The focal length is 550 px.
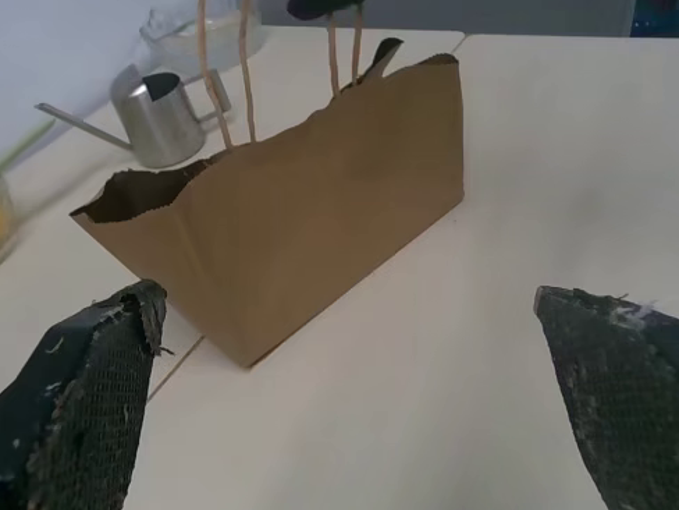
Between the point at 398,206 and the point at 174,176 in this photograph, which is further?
the point at 398,206

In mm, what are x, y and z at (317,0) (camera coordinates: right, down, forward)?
(-10, -114, 247)

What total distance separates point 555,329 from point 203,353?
0.293 m

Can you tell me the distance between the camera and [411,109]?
324 mm

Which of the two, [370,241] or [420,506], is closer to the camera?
[420,506]

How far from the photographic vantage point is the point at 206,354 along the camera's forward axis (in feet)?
1.169

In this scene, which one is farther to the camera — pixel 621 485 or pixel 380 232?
pixel 380 232

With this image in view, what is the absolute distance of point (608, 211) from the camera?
382 millimetres

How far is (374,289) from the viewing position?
371 mm

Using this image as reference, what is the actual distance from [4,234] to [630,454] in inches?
21.48

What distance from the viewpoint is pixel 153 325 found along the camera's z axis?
9.7cm

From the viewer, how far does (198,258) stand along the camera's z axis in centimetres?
26.2

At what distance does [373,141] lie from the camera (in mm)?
318

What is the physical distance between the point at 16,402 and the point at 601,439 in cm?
8.0

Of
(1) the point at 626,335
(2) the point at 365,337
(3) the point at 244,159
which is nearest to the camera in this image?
(1) the point at 626,335

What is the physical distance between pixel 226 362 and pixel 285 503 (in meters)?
0.103

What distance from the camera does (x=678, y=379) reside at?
6.8 centimetres

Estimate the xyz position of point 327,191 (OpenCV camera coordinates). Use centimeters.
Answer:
(-0.7, -3.5, 31.3)

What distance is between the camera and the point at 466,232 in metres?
0.394

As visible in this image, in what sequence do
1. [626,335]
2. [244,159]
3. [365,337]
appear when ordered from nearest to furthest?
[626,335] → [244,159] → [365,337]

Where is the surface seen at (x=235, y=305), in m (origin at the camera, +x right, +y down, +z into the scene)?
(-0.057, 0.028, 0.300)

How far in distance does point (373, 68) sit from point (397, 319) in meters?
0.150

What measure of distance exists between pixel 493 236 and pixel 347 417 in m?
0.165
